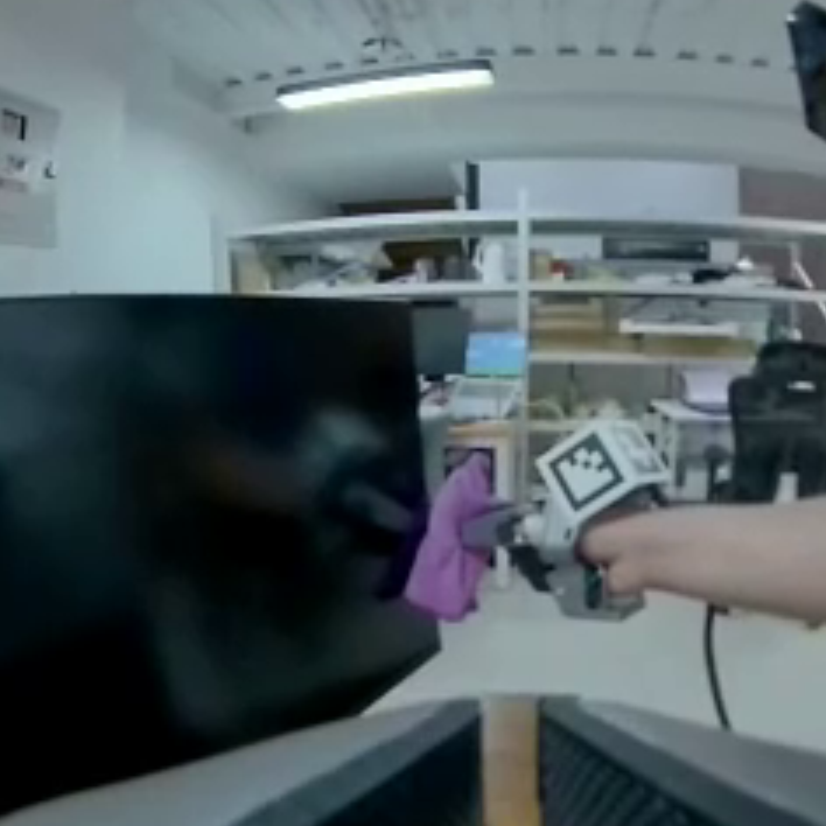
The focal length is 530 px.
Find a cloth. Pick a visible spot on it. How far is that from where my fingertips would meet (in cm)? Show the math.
Where the fingertips would meet: pixel (516, 689), depth ≈ 11.0 cm
Cloth: pixel (449, 572), depth ≈ 50.2 cm
Forward = object depth - fingertip depth = 50.2 - 11.0 = 39.2 cm
Right of the fingertips ≈ -3.7 cm
Down from the fingertips ≈ 6.9 cm
Straight-line distance = sqrt(forward^2 + right^2 + down^2) = sqrt(39.2^2 + (-3.7)^2 + 6.9^2) = 40.0 cm
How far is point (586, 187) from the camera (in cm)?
433.9
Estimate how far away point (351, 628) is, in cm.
41.1
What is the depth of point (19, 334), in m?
0.210
